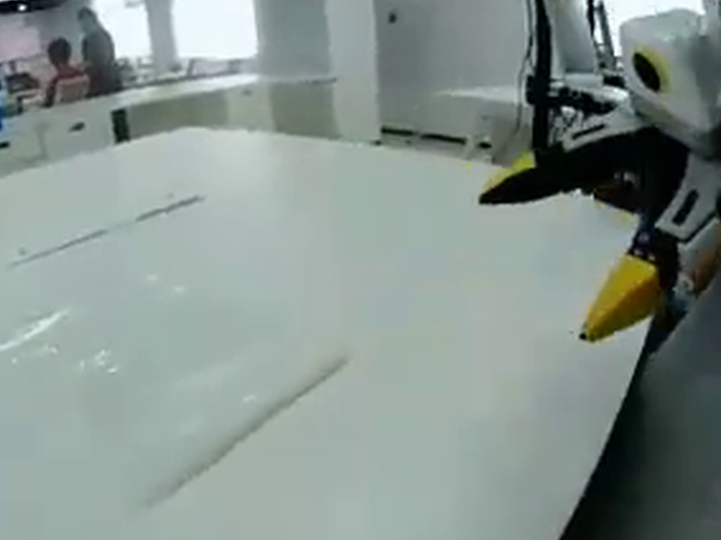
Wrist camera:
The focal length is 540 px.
Q: Please verify whether the lens is less than 300 centimetres from the spot at pixel 26,120. True or false?
A: true
Q: Depth of the spot at pixel 584,266 from the viewer, in cm?
A: 55 centimetres
Q: What's the range from the camera to the spot at pixel 523,508, in cm?
A: 25 centimetres
Q: Need depth of the spot at pixel 447,21 from the camera. Use cm.
A: 494 centimetres
Q: what is distance of the spot at pixel 444,513 to the camera
Use cm.
A: 25 centimetres
Q: Range to the spot at pixel 375,447, in cm?
A: 29 centimetres
